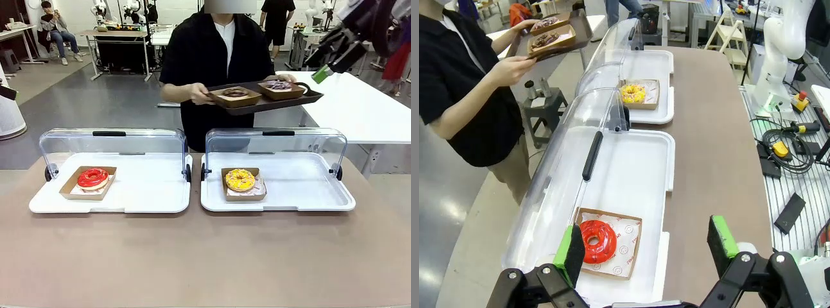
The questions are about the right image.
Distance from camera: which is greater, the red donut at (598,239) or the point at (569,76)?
the point at (569,76)
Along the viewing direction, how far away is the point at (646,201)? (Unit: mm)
517 millimetres
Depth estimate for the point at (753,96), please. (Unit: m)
0.929 metres
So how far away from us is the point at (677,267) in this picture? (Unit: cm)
42.3 centimetres
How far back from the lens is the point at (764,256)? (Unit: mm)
408 millimetres
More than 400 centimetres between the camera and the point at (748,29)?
no
